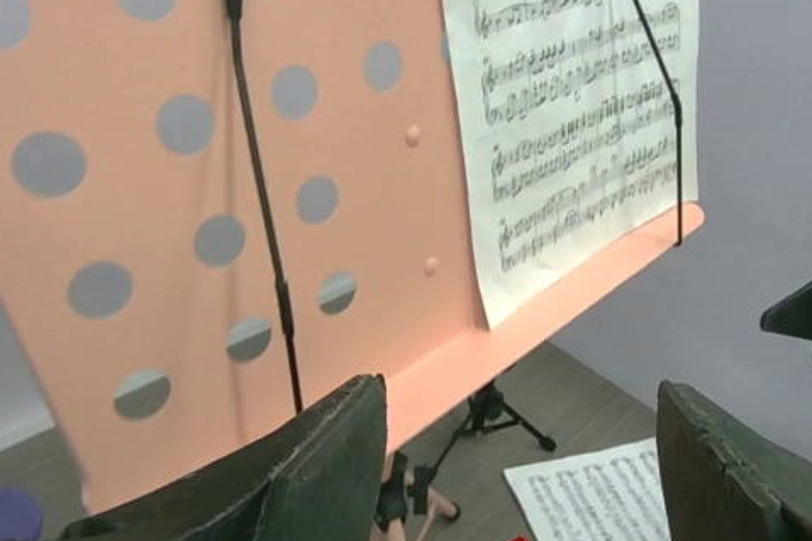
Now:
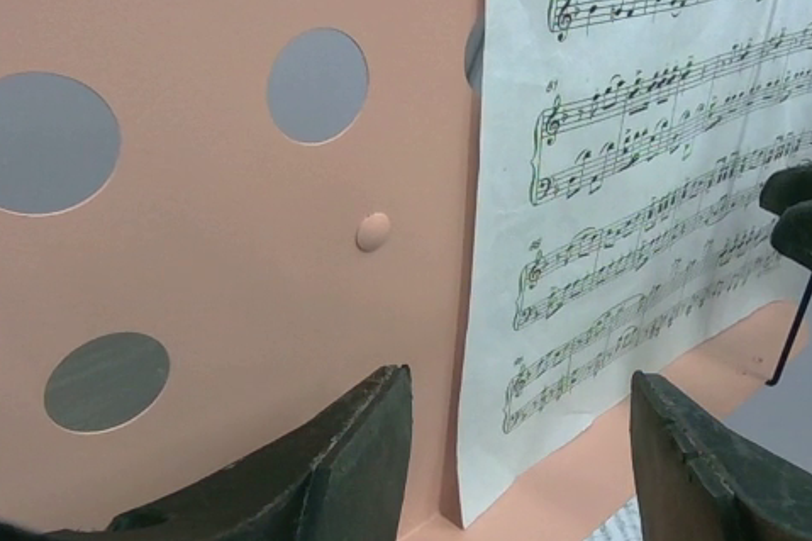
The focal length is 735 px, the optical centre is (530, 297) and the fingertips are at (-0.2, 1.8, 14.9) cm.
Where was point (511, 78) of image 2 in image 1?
[464, 58]
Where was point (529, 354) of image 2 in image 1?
[508, 218]
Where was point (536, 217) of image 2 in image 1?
[493, 132]
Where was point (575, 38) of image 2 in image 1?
[492, 37]
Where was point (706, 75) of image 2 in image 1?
[576, 50]
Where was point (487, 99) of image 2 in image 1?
[454, 67]
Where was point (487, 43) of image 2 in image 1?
[449, 41]
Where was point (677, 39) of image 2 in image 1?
[550, 33]
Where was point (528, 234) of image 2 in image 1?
[490, 142]
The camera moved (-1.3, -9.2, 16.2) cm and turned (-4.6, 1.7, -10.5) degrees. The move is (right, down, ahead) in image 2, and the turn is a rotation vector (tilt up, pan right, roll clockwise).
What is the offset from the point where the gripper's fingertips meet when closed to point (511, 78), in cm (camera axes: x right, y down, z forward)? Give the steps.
In image 1: (464, 58)
Lens distortion: small
With the camera's turn undone = (464, 58) rotated by (4.6, -1.7, 10.5) degrees = (491, -20)
Disparity in y = -20 - 78 = -98 px
Pixels from centre = -20 - 297 = -317 px
Depth = (focal length × move down - pixels from centre × move ahead) / disparity = (735 × (-9.2) - (-317) × 16.2) / (-98) = (-6762 - (-5135.4)) / (-98) = -1626.6 / (-98) = 16.6 cm
Right of the camera = (x - centre x) × depth / focal length = (511 - 530) × 16.6 / 735 = -0.4 cm
Down from the camera = (y - centre y) × depth / focal length = (78 - 297) × 16.6 / 735 = -4.9 cm
From the fingertips = (right, down, depth) - fingertips = (-0.4, -4.9, 16.6) - (-0.2, 1.8, 14.9) = (-0.2, -6.7, 1.7) cm
Is that point where the fingertips would close? no
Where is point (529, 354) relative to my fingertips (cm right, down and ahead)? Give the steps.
In image 1: (508, 218)
Lens distortion: small
With the camera's turn undone = (508, 218) rotated by (4.6, -1.7, 10.5) degrees = (506, 153)
Disparity in y = 153 - 354 = -201 px
Pixels from centre = 153 - 297 = -144 px
Depth = (focal length × move down - pixels from centre × move ahead) / disparity = (735 × (-9.2) - (-144) × 16.2) / (-201) = (-6762 - (-2332.8)) / (-201) = -4429.2 / (-201) = 22.0 cm
Right of the camera = (x - centre x) × depth / focal length = (529 - 530) × 22.0 / 735 = 0.0 cm
Down from the camera = (y - centre y) × depth / focal length = (354 - 297) × 22.0 / 735 = 1.7 cm
From the fingertips = (right, down, depth) - fingertips = (0.0, 1.7, 22.0) - (-0.2, 1.8, 14.9) = (0.2, -0.1, 7.1) cm
Is that point where the fingertips would close? no
